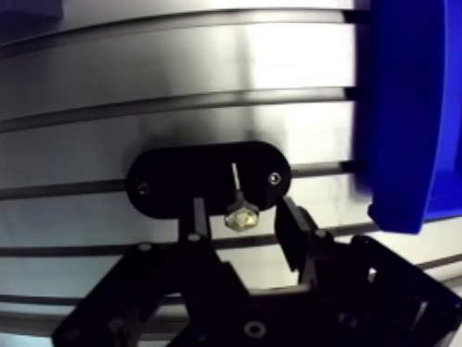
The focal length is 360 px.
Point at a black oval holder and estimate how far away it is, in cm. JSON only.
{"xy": [169, 175], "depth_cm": 21.7}
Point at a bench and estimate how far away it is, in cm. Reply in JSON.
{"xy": [159, 120], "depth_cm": 21.6}
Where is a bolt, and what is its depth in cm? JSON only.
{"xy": [241, 221], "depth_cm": 18.0}
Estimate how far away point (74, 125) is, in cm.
21.8
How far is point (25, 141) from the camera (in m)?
0.223
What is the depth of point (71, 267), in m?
0.258
